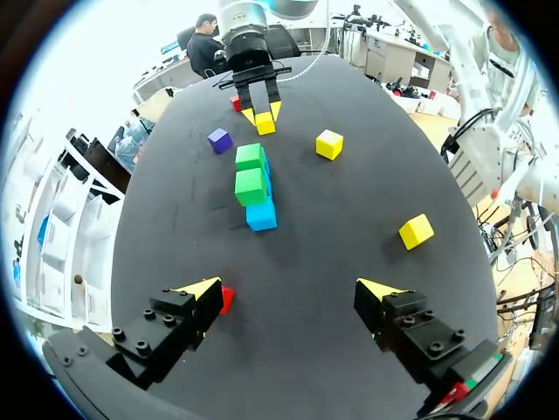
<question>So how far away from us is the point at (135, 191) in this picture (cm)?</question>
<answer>30.2</answer>
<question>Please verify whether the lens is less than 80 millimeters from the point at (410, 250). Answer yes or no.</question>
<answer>no</answer>
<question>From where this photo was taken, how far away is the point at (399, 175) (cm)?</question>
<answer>24.4</answer>
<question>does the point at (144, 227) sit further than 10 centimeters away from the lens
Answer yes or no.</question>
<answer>yes</answer>
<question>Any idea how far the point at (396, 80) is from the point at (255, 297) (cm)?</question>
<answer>219.3</answer>
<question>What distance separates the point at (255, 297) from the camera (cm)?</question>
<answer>19.4</answer>
